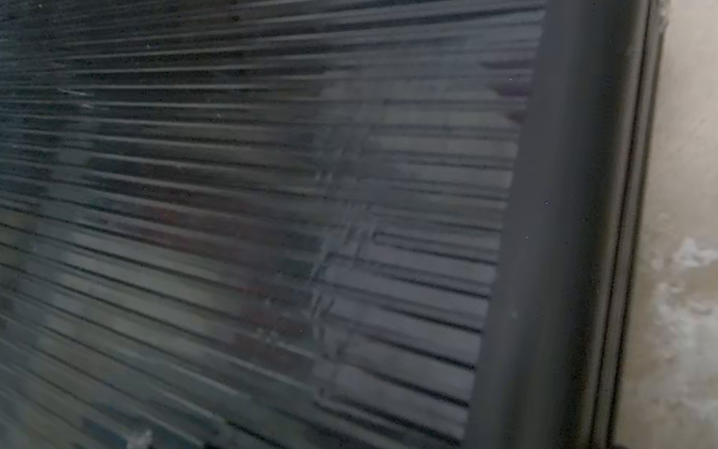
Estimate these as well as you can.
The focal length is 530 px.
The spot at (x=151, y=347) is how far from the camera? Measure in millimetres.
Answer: Somewhere near 131 mm.
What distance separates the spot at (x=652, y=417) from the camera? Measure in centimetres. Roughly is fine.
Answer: The depth is 12 cm.
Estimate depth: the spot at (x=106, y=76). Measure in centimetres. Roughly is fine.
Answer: 18 cm from the camera.
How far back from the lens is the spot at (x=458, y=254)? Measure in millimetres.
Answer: Close to 97 mm.
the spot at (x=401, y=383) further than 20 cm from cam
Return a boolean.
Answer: false
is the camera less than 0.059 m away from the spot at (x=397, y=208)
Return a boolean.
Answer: false
